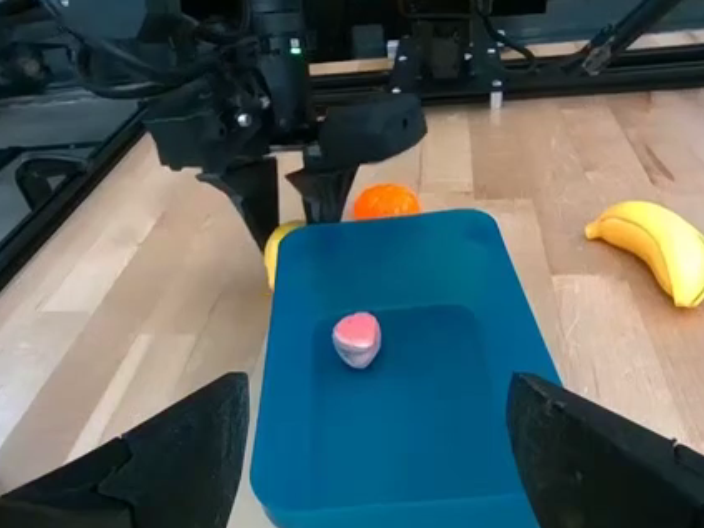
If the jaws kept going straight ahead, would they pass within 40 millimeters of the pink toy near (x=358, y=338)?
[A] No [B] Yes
[A]
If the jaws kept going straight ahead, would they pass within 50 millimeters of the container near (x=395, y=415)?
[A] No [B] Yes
[A]
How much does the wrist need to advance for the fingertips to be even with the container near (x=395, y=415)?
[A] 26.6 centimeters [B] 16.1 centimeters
[B]
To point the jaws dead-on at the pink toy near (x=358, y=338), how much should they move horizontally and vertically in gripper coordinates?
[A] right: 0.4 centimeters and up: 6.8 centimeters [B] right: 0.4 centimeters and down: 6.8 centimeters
[B]
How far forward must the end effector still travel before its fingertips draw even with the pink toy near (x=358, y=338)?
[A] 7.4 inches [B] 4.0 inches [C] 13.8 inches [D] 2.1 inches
[A]
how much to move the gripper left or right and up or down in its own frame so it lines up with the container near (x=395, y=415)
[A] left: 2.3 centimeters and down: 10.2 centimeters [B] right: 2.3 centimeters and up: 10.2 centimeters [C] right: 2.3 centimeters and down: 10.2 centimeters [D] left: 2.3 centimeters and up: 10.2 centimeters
[C]
